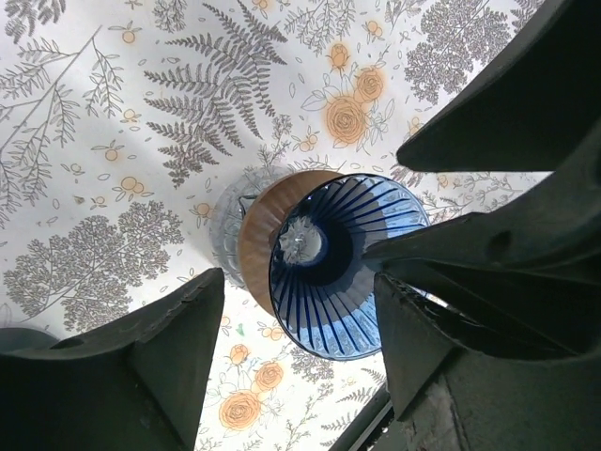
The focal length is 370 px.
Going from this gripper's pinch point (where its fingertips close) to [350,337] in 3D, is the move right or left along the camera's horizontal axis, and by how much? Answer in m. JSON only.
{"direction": "right", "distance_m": 0.028}

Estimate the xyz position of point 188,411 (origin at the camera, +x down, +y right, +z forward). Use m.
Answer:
(0.052, -0.032, 0.103)

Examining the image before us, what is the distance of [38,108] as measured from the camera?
0.844 ft

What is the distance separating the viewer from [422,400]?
0.293ft

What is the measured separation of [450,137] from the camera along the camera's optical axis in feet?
0.49

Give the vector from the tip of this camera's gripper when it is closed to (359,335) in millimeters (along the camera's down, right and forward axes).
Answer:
(39, 33, 51)

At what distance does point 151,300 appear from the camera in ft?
0.99

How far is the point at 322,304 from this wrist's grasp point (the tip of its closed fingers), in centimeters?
7.5

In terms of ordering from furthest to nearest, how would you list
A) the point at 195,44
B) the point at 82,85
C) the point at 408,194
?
1. the point at 195,44
2. the point at 82,85
3. the point at 408,194

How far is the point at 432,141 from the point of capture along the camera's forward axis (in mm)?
154

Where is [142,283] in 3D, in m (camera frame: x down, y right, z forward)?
(0.044, -0.130, 0.298)

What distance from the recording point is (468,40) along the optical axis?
1.233 feet

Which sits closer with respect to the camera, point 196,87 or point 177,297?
point 177,297

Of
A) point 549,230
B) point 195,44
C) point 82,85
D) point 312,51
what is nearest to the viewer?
point 549,230

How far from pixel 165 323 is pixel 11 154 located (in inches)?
9.94

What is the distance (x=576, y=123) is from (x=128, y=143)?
0.912 ft

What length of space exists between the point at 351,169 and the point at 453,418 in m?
0.29

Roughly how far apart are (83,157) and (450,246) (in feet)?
0.89

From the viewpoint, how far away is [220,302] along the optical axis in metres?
0.14

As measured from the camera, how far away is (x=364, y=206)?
21.2 centimetres

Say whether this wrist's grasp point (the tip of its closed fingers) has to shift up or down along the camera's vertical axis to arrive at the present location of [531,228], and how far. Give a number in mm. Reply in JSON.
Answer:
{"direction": "up", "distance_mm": 19}

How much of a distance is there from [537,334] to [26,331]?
1.054 feet

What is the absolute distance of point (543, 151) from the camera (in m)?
0.14

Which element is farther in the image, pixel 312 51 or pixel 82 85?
pixel 312 51

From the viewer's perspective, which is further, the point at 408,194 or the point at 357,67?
the point at 357,67

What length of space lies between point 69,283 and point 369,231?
23.1 cm

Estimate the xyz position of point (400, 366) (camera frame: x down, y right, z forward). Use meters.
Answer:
(0.041, 0.030, 0.109)
